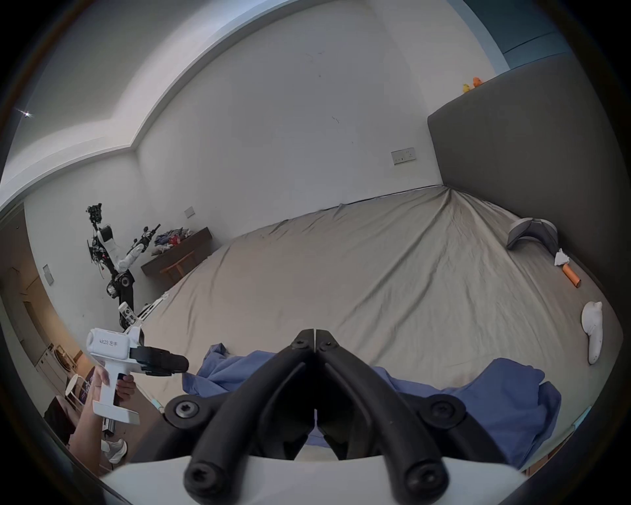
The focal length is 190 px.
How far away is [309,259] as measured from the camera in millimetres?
732

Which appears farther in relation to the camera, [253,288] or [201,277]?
[201,277]

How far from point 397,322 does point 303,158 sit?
133.7 cm

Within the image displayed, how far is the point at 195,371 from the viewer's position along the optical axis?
13.78 inches

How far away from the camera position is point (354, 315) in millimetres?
390

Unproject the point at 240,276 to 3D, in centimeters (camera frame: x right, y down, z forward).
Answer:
(-34.5, 11.1, 81.2)

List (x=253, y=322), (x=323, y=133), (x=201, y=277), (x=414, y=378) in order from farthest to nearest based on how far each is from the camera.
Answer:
(x=323, y=133) > (x=201, y=277) > (x=253, y=322) > (x=414, y=378)

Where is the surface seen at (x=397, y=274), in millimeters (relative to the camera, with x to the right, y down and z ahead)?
(214, 56, 456)

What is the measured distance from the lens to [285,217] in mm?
1589

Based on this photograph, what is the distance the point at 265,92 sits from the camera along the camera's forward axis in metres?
1.096

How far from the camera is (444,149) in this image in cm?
85.0

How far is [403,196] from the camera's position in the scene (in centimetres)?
110.1

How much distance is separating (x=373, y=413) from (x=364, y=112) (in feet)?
4.876

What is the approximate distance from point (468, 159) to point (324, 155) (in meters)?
0.976

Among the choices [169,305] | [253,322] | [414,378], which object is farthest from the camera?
[169,305]

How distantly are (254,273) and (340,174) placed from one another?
0.967 m

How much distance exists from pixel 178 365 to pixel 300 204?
4.579 feet

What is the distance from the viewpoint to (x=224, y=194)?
1612 millimetres

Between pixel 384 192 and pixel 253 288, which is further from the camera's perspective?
pixel 384 192

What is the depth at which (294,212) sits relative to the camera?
5.078 ft

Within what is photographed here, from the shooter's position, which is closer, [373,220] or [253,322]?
[253,322]

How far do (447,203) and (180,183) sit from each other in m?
2.413

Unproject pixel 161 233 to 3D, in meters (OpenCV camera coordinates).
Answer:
(-2.152, -0.265, 2.029)
